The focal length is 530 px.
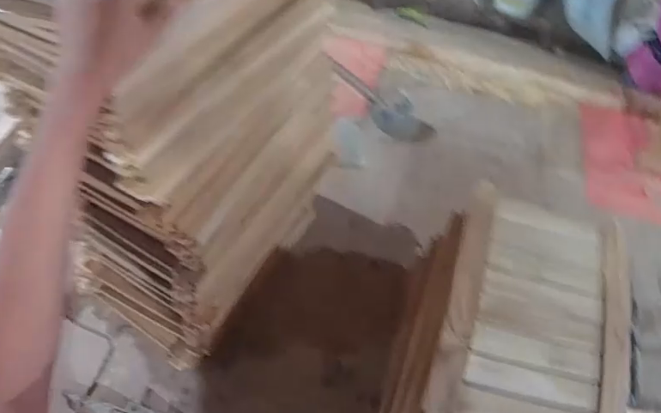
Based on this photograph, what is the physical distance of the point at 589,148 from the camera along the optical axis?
4.192 ft

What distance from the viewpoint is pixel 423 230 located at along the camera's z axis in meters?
1.108

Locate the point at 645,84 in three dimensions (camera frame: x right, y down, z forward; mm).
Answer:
(1008, -374, 1443)

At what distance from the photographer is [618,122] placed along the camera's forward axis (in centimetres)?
139.4

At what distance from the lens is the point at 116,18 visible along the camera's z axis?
0.388 meters

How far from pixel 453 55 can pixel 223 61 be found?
1091 millimetres

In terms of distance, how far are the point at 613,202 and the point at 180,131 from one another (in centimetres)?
107.8

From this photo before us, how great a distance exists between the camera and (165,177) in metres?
0.601

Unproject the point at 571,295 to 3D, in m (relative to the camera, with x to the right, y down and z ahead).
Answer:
(0.383, 0.148, 0.778)

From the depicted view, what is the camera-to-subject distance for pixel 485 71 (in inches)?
58.73

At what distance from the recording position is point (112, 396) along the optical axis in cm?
83.3

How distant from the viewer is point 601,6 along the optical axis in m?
2.624

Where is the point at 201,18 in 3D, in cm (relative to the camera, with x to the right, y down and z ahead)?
(-14.0, -20.1, 53.5)

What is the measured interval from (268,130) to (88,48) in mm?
426

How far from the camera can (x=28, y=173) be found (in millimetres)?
332
